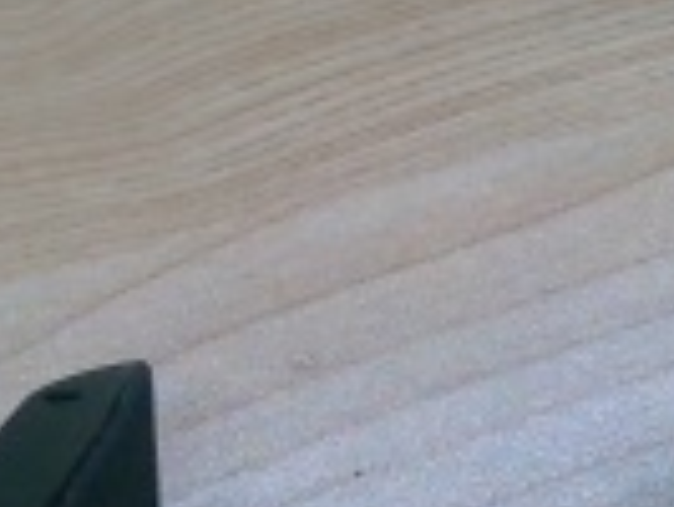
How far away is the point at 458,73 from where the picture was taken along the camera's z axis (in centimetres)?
14.6

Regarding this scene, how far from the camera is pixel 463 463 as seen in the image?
0.371 feet

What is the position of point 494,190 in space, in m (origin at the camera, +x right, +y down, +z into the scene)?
(0.019, -0.007, 0.134)

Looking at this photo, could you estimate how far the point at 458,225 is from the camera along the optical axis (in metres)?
0.131

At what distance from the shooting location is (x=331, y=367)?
120mm

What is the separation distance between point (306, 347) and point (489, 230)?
2.6 centimetres

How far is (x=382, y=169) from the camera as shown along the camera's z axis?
0.137 m

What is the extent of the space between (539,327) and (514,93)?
0.035 metres

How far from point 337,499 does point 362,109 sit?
5.3cm

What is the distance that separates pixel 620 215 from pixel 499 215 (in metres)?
0.015

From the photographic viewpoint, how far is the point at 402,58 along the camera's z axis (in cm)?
14.8

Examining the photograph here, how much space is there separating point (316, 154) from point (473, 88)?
0.023m

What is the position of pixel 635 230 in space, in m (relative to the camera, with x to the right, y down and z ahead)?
(0.035, -0.002, 0.130)

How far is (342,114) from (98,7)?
0.125 ft

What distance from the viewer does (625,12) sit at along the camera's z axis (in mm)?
152

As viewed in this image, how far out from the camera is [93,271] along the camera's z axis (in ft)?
0.421

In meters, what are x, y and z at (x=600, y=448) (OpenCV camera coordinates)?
(0.028, 0.021, 0.114)

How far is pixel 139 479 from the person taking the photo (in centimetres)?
8.7
